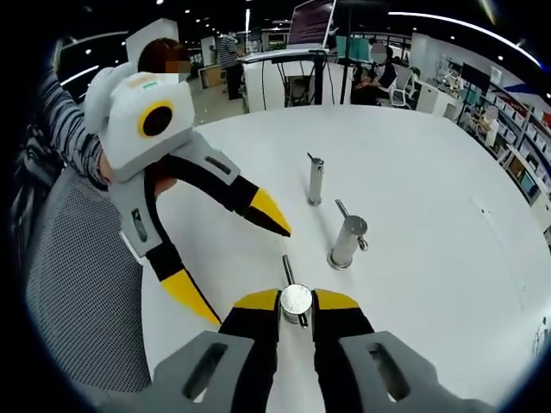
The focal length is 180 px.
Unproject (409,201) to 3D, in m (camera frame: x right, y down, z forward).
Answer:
(0.194, -0.009, 0.215)

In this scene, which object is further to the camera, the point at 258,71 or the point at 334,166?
the point at 258,71

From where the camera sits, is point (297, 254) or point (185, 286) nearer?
point (185, 286)

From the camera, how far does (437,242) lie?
0.542ft

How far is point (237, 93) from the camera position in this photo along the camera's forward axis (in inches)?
115.50

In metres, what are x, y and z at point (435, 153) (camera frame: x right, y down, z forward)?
(0.380, -0.131, 0.300)

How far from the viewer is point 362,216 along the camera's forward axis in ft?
0.676

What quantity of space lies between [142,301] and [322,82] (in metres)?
0.869

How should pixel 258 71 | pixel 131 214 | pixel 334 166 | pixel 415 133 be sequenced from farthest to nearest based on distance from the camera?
1. pixel 258 71
2. pixel 415 133
3. pixel 334 166
4. pixel 131 214

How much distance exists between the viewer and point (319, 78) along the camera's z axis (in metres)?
0.608

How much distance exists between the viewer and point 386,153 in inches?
11.54

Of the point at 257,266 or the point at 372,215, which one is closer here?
the point at 257,266

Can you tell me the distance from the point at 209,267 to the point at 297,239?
10.1 cm

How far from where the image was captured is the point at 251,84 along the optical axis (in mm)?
1566

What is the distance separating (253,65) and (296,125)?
5.414 ft

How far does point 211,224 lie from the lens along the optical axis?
0.218 metres

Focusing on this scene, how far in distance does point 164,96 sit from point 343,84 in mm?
1845

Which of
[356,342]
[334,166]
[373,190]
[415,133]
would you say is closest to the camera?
[356,342]

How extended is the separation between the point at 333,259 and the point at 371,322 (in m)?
0.075

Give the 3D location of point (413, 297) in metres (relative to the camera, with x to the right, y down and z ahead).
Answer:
(0.142, 0.095, 0.131)

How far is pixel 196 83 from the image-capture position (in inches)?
156.06

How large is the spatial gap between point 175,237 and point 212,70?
4.889m

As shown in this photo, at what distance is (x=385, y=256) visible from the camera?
16.8 cm
